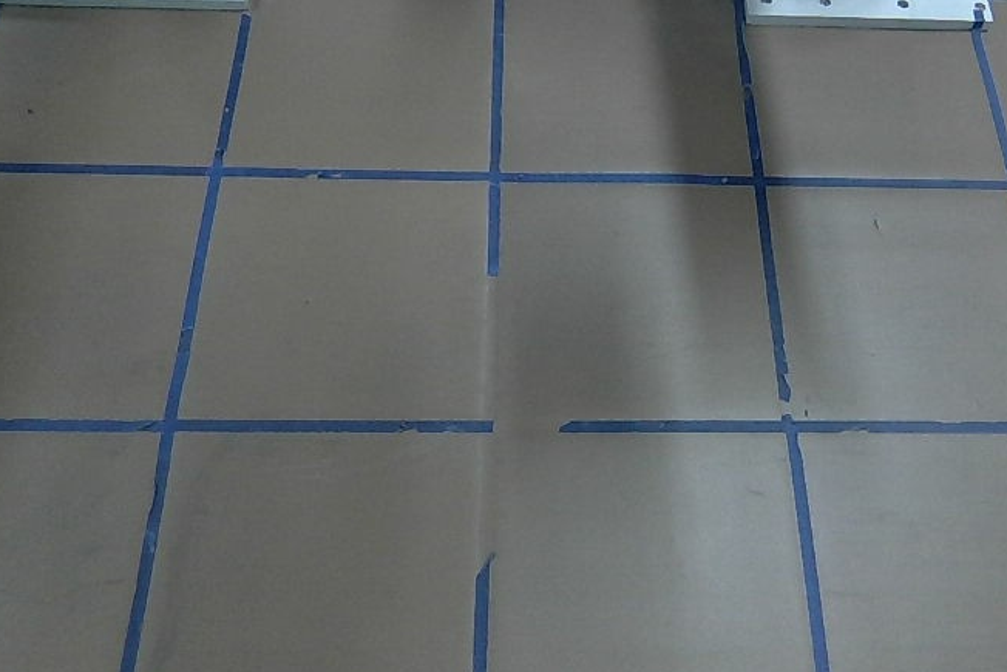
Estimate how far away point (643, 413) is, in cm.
86.3
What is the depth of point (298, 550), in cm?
79.9
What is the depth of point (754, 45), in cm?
105.7
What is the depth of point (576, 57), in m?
1.042
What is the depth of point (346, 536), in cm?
80.2
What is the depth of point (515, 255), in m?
0.932
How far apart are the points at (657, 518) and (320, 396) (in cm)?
28.5
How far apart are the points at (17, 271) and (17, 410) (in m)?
0.129
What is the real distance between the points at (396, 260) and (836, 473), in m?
0.405
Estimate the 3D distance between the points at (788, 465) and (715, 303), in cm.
15.0
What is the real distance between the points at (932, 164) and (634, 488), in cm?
42.5
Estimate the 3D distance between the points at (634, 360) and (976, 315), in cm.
30.2
